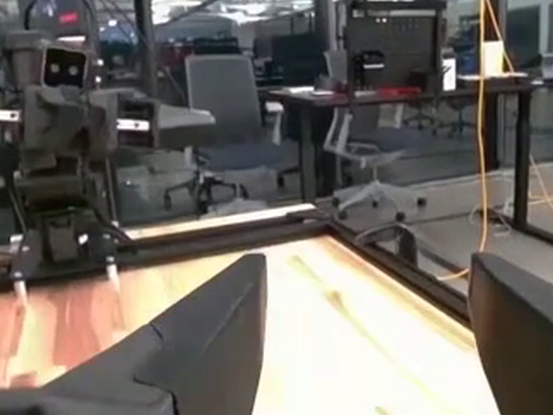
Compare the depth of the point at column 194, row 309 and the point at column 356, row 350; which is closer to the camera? point at column 194, row 309
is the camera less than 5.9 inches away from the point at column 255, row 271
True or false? True
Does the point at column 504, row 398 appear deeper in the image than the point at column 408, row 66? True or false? False
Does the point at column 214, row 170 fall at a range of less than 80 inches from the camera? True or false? False
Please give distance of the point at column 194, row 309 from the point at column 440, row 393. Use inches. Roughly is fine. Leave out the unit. 16
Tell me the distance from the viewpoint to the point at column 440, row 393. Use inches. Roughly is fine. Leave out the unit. 17
